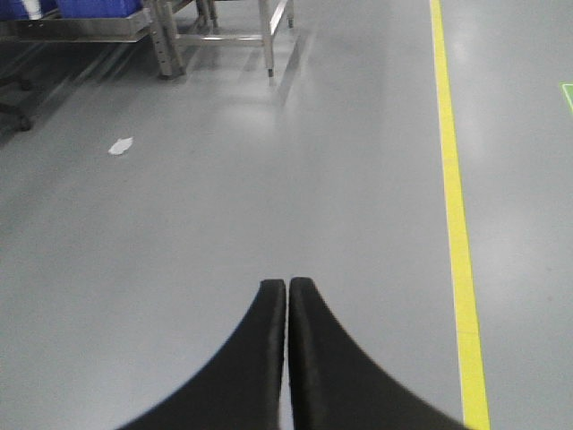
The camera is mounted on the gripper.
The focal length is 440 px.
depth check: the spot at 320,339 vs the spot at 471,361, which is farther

spot at 471,361

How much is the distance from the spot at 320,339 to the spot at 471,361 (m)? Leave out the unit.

1.18

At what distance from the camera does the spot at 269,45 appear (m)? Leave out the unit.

2.13

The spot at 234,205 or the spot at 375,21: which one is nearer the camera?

spot at 234,205

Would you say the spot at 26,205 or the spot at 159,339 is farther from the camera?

spot at 26,205

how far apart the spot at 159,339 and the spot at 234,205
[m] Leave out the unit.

0.53

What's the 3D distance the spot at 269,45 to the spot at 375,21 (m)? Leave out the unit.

0.82

